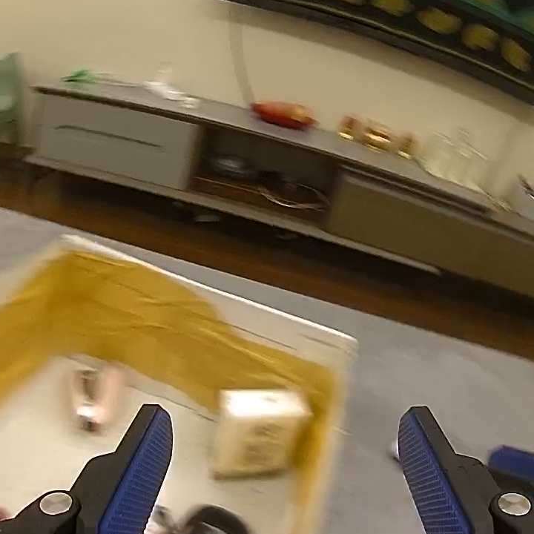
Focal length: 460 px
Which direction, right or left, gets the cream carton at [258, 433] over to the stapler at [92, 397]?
left
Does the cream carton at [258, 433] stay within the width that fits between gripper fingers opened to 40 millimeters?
no
